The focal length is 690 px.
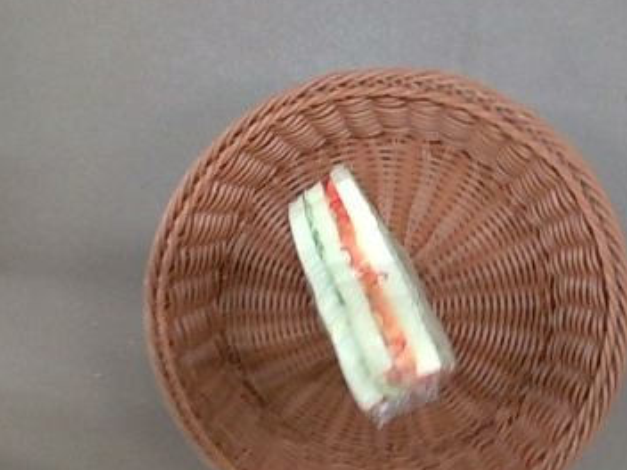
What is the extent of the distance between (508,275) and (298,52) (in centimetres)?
19.8

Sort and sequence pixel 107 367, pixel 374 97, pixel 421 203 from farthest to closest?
pixel 107 367
pixel 421 203
pixel 374 97

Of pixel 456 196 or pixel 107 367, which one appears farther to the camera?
pixel 107 367

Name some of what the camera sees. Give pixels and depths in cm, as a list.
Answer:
- basket (524, 207): 44.1 cm
- sandwich (367, 299): 36.8 cm

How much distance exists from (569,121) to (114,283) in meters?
0.323

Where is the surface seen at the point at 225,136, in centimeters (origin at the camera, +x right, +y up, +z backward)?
(-5.1, 5.7, -40.9)

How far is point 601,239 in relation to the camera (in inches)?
15.34

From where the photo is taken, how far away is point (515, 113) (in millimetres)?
390

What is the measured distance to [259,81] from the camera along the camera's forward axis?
45.8 centimetres

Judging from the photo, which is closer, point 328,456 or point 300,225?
point 300,225

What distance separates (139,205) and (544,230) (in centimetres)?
26.8

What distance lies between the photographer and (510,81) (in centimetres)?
44.3

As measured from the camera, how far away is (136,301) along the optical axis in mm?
483

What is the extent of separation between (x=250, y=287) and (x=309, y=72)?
14.7 cm

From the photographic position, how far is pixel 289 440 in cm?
46.4

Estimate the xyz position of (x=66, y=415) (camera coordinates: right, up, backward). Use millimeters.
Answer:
(-179, -131, -498)

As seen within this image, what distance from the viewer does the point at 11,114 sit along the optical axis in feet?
1.559

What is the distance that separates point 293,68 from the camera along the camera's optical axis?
0.455 meters
